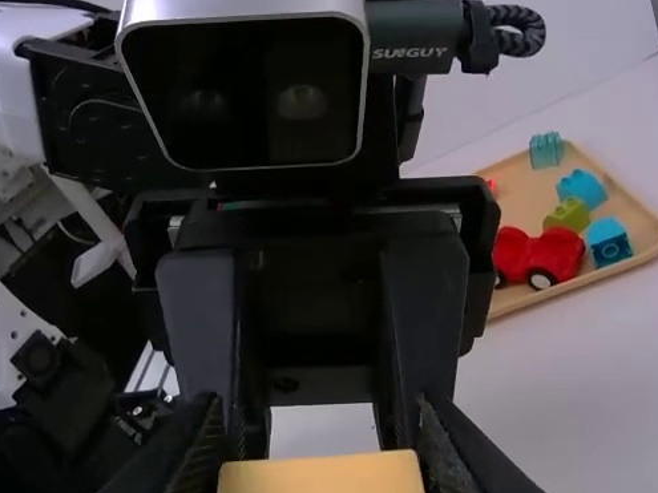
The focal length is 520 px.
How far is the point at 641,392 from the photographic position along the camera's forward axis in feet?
1.175

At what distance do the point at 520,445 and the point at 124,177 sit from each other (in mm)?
318

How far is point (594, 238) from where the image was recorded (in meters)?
0.450

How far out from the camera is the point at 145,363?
67.7cm

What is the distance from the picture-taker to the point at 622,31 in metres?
0.718

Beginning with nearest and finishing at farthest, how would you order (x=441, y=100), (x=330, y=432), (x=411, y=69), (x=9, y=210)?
(x=411, y=69) < (x=330, y=432) < (x=441, y=100) < (x=9, y=210)

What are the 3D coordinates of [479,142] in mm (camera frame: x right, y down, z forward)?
(224, -156, 781)

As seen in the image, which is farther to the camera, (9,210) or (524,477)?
(9,210)

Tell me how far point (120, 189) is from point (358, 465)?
16.9cm

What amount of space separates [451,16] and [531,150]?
59.2 cm

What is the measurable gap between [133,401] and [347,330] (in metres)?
0.478

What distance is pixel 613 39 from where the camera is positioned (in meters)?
0.723

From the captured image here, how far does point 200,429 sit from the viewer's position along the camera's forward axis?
0.078 m

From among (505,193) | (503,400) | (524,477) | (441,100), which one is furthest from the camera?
(441,100)

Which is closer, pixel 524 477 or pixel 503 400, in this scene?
pixel 524 477

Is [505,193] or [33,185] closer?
[505,193]

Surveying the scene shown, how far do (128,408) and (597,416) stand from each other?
0.437 metres

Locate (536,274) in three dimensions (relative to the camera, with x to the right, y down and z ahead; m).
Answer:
(0.183, 0.024, 0.466)

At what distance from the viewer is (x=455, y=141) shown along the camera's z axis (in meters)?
0.798

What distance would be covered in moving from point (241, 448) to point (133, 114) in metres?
0.139

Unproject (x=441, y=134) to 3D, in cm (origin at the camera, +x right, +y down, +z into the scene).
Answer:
(17.2, -17.1, 79.5)

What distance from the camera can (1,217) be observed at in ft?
4.017

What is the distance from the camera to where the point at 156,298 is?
130 millimetres
